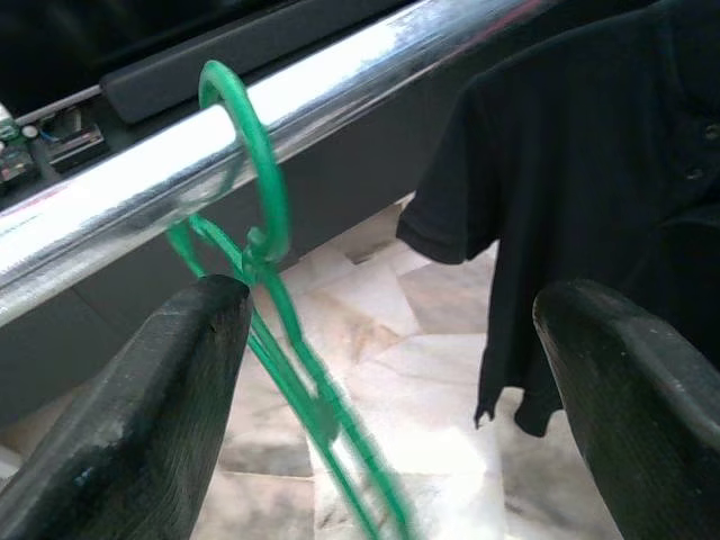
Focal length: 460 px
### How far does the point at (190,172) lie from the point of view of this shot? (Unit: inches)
4.7 inches

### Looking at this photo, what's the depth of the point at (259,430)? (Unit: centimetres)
93.6 centimetres

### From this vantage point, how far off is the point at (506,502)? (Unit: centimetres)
76.5 centimetres

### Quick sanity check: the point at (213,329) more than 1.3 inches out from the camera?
Yes

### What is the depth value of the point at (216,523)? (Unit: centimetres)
83.2 centimetres

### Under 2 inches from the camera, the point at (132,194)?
No

